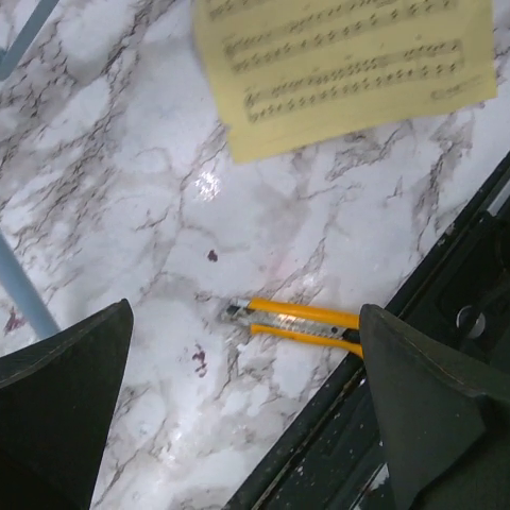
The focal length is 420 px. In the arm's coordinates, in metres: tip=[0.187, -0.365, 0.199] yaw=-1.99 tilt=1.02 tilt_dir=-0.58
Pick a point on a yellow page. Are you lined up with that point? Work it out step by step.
Yellow page: pixel (304, 71)
Going straight down, the gripper lands at: (197, 314)
Offset right in the picture ~ 0.088 m
Offset up in the picture ~ 0.210 m
Picture right, in the arm's axes = (cos(yaw), sin(yaw)) = (cos(-1.99), sin(-1.99)) = (-0.407, -0.913)
Picture up, in the arm's axes = (-sin(yaw), cos(yaw)) = (0.913, -0.407)
Move = offset right * picture right + offset up * picture up = 0.088 * (-0.407, -0.913) + 0.210 * (0.913, -0.407) = (0.156, -0.166) m
Goal = tip + move = (0.187, -0.365) + (0.156, -0.166) = (0.343, -0.531) m
Distance to move = sqrt(0.156**2 + (-0.166)**2) = 0.228 m
Lined up (within 0.02 m)? 0.228 >= 0.02, so no
